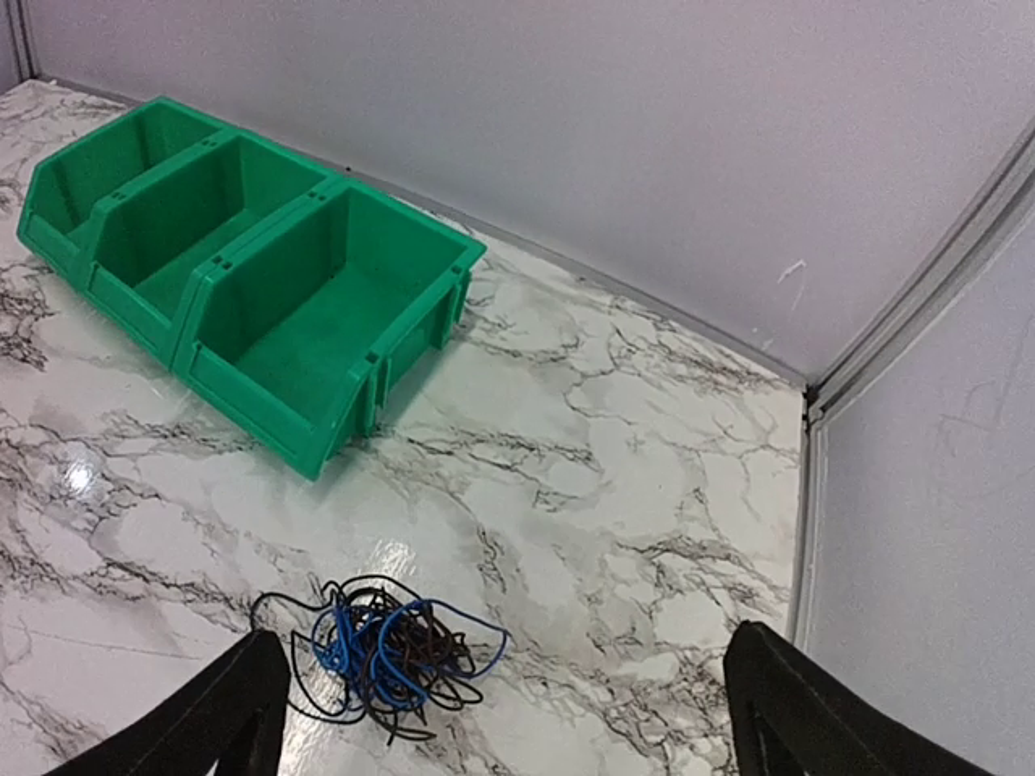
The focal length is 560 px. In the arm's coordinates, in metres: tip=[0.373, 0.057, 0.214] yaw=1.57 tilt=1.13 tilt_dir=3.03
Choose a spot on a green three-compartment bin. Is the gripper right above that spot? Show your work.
Green three-compartment bin: at (278, 282)
Spot straight below the gripper: (413, 722)
Gap right in the image ~ -0.117 m
Gap up in the image ~ 0.256 m
Image right, in the arm's axes = (cos(yaw), sin(yaw)) = (cos(1.57), sin(1.57)) = (0.001, 1.000)
Image up, in the arm's axes = (-sin(yaw), cos(yaw)) = (-1.000, 0.001)
Move = gap right * image right + gap up * image up = -0.117 * (0.001, 1.000) + 0.256 * (-1.000, 0.001) = (-0.256, -0.117) m
Target = tip + move = (0.373, 0.057) + (-0.256, -0.117) = (0.117, -0.060) m
Distance to move = sqrt((-0.256)**2 + (-0.117)**2) = 0.281 m
Lined up (within 0.02 m)? 0.281 >= 0.02, so no
